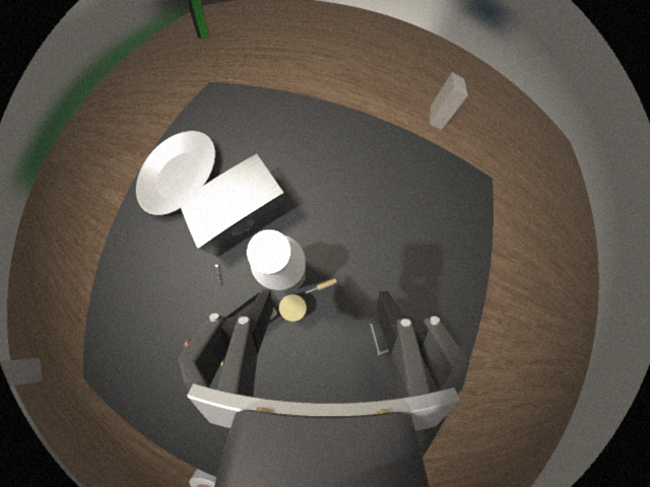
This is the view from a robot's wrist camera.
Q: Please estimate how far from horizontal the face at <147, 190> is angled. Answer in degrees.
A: 32°
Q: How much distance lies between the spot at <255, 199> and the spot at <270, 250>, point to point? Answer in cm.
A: 13.0 cm
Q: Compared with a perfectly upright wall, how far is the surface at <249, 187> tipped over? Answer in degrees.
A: 90°
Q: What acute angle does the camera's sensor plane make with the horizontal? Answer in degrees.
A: 14°
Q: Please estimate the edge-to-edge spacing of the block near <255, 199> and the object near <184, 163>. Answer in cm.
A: 2.5 cm
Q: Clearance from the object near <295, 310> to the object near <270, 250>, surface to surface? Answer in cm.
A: 0.6 cm
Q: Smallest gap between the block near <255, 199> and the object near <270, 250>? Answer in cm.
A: 5.2 cm
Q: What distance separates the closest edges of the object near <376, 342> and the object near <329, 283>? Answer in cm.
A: 7.8 cm
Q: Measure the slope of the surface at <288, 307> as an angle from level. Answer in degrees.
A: 0°
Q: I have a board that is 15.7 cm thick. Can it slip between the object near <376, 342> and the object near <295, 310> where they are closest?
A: No
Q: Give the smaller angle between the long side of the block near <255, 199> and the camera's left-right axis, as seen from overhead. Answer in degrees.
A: 35°
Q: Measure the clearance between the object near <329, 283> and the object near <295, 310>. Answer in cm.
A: 0.8 cm
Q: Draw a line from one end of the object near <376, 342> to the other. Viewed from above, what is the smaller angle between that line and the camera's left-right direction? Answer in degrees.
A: 74°
